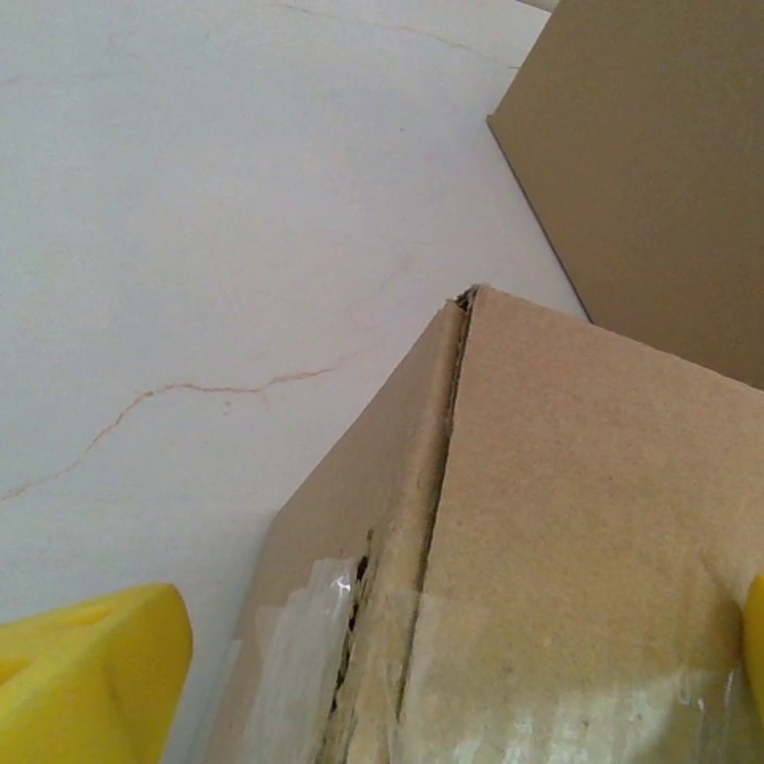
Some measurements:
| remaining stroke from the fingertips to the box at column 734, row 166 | 18.3 cm |
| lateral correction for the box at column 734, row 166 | right |
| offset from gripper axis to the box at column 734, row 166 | 10.6 cm right, 4.3 cm up |
